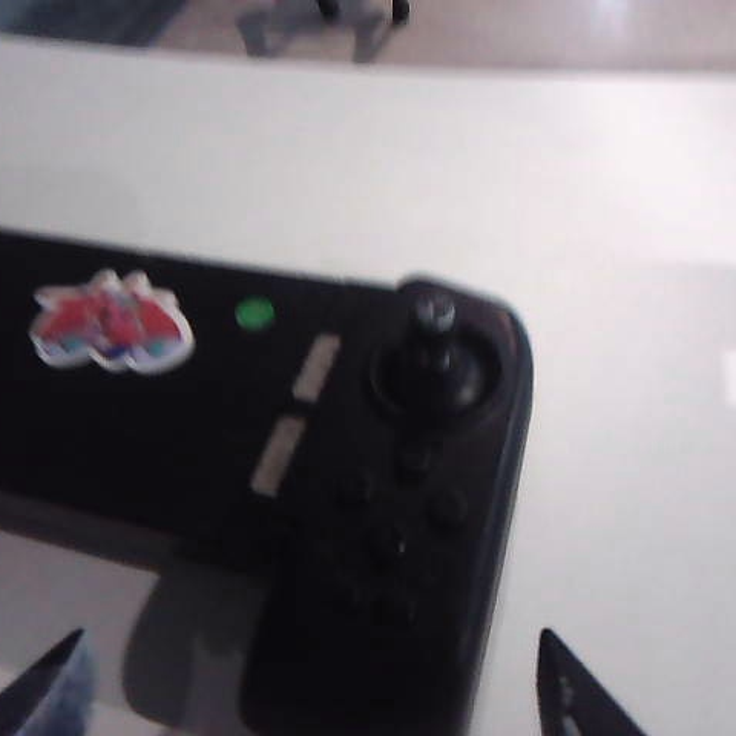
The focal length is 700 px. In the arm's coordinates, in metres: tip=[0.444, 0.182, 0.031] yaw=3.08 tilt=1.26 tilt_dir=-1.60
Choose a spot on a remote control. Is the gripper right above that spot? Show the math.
Remote control: at (324, 433)
Where the gripper would land: (344, 695)
Gap right in the image ≈ -0.006 m
Gap up in the image ≈ 0.052 m
Image right, in the arm's axes = (cos(yaw), sin(yaw)) = (cos(3.08), sin(3.08)) = (-0.998, 0.062)
Image up, in the arm's axes = (-sin(yaw), cos(yaw)) = (-0.062, -0.998)
Move = gap right * image right + gap up * image up = -0.006 * (-0.998, 0.062) + 0.052 * (-0.062, -0.998) = (0.003, -0.052) m
Goal = tip + move = (0.444, 0.182) + (0.003, -0.052) = (0.447, 0.130) m
Distance to move = sqrt(0.003^2 + (-0.052)^2) = 0.052 m
Lined up (within 0.02 m)? 0.052 >= 0.02, so no
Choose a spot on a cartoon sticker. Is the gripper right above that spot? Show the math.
Cartoon sticker: at (115, 322)
Where the gripper would land: (344, 695)
Gap right in the image ≈ -0.067 m
Gap up in the image ≈ 0.095 m
Image right, in the arm's axes = (cos(yaw), sin(yaw)) = (cos(3.08), sin(3.08)) = (-0.998, 0.062)
Image up, in the arm's axes = (-sin(yaw), cos(yaw)) = (-0.062, -0.998)
Move = gap right * image right + gap up * image up = -0.067 * (-0.998, 0.062) + 0.095 * (-0.062, -0.998) = (0.061, -0.099) m
Goal = tip + move = (0.444, 0.182) + (0.061, -0.099) = (0.505, 0.083) m
Distance to move = sqrt(0.061^2 + (-0.099)^2) = 0.116 m
Lined up (within 0.02 m)? 0.116 >= 0.02, so no
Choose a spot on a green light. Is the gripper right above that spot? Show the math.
Green light: at (255, 313)
Where the gripper would land: (344, 695)
Gap right in the image ≈ -0.029 m
Gap up in the image ≈ 0.095 m
Image right, in the arm's axes = (cos(yaw), sin(yaw)) = (cos(3.08), sin(3.08)) = (-0.998, 0.062)
Image up, in the arm's axes = (-sin(yaw), cos(yaw)) = (-0.062, -0.998)
Move = gap right * image right + gap up * image up = -0.029 * (-0.998, 0.062) + 0.095 * (-0.062, -0.998) = (0.023, -0.097) m
Goal = tip + move = (0.444, 0.182) + (0.023, -0.097) = (0.467, 0.085) m
Distance to move = sqrt(0.023^2 + (-0.097)^2) = 0.100 m
Lined up (within 0.02 m)? 0.100 >= 0.02, so no
